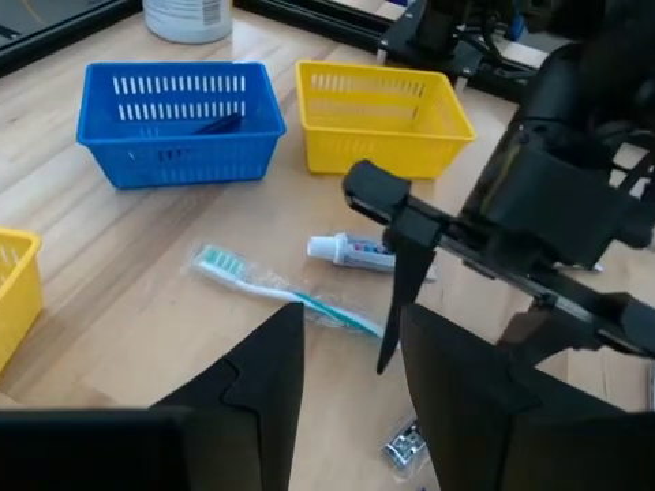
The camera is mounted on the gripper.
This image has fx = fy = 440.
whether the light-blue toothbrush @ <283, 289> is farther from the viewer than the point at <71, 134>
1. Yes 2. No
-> 2. No
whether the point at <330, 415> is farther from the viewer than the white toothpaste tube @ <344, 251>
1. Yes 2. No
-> 2. No
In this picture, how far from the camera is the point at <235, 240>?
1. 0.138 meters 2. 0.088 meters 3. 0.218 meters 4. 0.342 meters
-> 4. 0.342 meters
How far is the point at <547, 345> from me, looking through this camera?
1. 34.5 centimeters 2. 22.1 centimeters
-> 2. 22.1 centimeters
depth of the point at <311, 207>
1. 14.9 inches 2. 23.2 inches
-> 1. 14.9 inches
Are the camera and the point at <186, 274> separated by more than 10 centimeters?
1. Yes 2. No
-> 1. Yes
